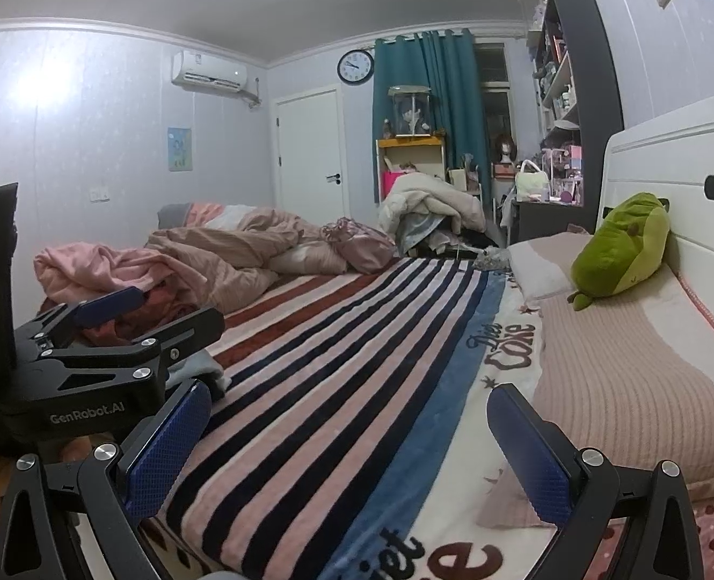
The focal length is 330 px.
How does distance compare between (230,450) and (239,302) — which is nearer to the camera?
(230,450)

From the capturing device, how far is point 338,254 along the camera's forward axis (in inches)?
52.59

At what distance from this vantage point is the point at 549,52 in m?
1.44

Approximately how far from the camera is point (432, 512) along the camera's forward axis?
0.31m

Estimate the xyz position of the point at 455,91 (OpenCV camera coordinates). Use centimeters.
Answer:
(93.2, -184.4, 258.3)

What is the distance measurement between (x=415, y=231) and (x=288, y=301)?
1.22 m

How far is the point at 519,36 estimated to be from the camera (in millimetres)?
2224

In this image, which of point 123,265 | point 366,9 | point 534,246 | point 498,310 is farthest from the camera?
point 366,9

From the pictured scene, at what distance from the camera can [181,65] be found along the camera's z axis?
2146mm

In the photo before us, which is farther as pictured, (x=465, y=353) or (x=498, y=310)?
(x=498, y=310)

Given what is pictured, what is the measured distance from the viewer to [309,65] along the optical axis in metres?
3.14

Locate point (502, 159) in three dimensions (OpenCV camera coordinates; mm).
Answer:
(1387, -1232, 2740)

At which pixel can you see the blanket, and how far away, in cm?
(353, 381), 61.3 cm

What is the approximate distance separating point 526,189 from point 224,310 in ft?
6.17

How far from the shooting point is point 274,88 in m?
3.39

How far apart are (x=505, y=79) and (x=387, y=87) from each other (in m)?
1.20

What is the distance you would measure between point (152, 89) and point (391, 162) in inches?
93.14

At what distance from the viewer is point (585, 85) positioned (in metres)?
1.07
